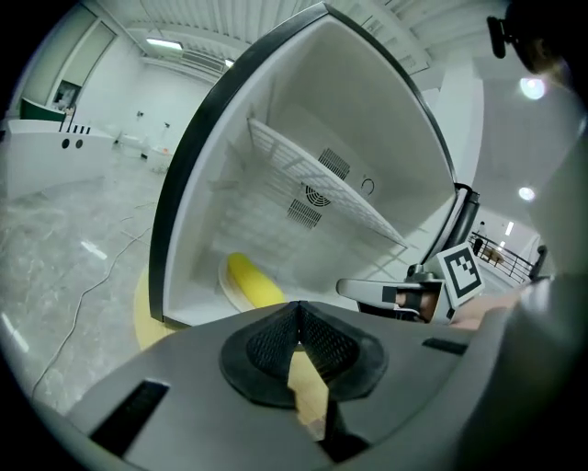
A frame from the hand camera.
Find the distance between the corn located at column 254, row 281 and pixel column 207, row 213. Roughly 14.5 cm
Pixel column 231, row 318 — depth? Roughly 7.3 cm
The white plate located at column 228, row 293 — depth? Roughly 22.6 cm
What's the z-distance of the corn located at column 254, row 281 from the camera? Roughly 24.2 cm
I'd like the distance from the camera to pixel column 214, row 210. Roughly 19.2 cm
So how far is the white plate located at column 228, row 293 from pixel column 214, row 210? Roughly 14.8 cm
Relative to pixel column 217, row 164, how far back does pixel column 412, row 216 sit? Roughly 15.6 cm
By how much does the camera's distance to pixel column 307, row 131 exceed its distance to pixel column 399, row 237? Roughly 4.4 cm
